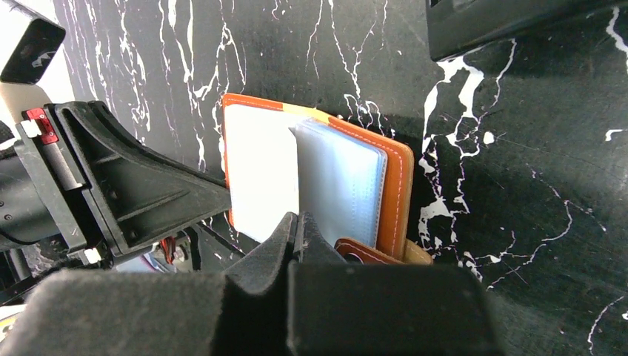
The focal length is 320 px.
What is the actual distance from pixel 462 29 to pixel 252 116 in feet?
0.459

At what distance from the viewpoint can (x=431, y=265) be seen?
0.113 ft

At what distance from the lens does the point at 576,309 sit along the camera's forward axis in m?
0.120

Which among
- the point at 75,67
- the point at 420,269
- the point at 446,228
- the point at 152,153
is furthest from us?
the point at 75,67

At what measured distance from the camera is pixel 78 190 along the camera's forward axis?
0.195 m

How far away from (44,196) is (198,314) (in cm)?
20.7

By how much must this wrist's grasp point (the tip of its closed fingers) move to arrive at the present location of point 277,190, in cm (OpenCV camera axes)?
(-1.5, -1.2, 4.5)

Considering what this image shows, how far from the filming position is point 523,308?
0.436 ft

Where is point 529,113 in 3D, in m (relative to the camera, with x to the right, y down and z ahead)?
(0.076, -0.024, 0.113)

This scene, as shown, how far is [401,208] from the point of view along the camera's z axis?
0.135m

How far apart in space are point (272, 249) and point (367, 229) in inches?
2.44

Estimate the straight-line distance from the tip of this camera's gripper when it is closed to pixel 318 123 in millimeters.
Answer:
51

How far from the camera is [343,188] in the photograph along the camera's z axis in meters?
0.153

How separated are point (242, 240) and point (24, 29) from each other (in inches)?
7.61

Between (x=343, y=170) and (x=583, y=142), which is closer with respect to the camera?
(x=583, y=142)

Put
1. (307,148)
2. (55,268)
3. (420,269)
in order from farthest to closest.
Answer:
1. (55,268)
2. (307,148)
3. (420,269)

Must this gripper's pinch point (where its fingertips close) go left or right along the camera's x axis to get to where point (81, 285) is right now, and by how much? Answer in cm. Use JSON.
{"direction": "left", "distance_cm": 1.6}

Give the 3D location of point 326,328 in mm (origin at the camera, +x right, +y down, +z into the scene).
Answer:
(1, 14, 30)

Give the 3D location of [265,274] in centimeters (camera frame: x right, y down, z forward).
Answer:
(-1.2, 2.2, 7.6)

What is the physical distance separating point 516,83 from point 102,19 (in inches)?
15.91

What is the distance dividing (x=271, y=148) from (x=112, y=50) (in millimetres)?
282

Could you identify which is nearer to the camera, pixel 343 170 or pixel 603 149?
pixel 603 149

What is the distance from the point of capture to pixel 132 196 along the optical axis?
215 mm

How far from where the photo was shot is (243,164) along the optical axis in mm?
214

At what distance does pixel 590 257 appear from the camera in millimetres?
112

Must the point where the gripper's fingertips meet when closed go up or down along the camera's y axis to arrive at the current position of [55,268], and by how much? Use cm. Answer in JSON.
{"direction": "down", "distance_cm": 6.4}

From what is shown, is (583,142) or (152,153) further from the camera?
(152,153)
